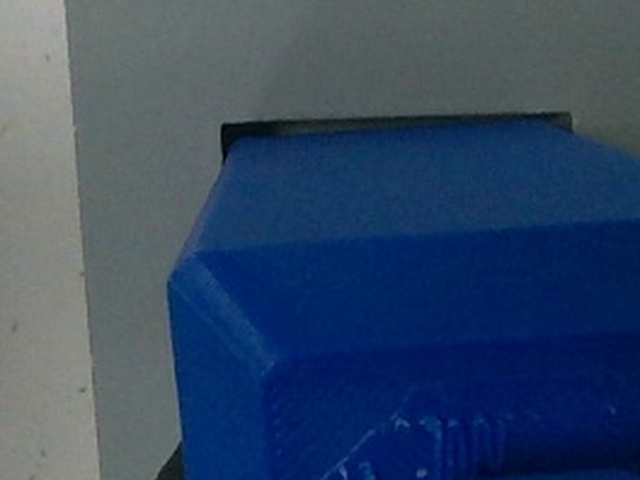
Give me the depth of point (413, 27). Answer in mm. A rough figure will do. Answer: 137
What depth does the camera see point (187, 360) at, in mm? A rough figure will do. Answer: 70
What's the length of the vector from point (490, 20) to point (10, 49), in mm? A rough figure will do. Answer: 118
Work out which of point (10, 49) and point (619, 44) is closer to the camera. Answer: point (619, 44)
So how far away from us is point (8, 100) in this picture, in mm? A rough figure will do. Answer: 212
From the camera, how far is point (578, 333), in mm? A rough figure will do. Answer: 66
